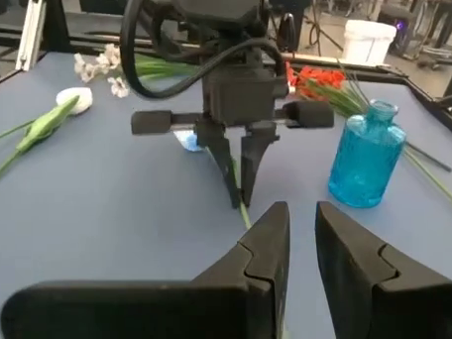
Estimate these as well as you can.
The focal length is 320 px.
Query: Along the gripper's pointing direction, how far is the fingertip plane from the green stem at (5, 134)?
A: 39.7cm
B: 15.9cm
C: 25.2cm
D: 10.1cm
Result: C
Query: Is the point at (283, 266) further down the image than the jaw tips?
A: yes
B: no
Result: A
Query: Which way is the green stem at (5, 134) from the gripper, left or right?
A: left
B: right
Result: A
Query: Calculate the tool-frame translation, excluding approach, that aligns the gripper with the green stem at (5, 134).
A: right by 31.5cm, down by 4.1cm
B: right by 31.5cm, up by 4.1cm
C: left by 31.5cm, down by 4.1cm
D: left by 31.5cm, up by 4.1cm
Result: C
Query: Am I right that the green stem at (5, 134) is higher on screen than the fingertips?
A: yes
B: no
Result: A
